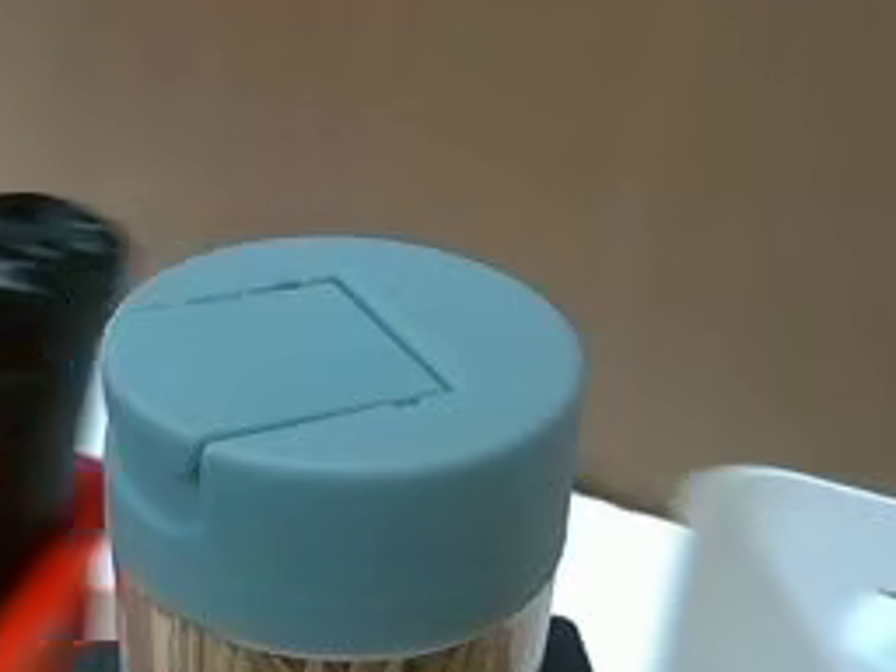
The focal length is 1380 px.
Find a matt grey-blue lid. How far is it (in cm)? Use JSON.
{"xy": [341, 449], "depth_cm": 11.1}
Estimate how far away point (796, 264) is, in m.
0.491
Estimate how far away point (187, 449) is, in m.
0.113
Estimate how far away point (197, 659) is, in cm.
12.1
